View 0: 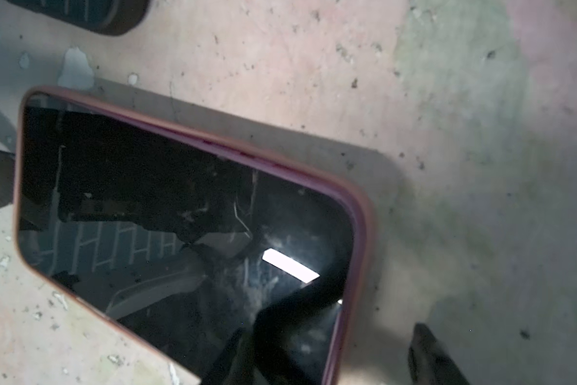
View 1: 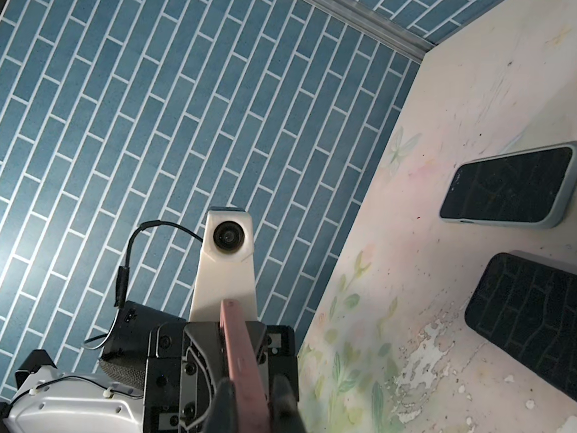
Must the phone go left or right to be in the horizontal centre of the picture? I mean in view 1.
Left
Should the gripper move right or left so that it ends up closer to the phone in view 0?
Left
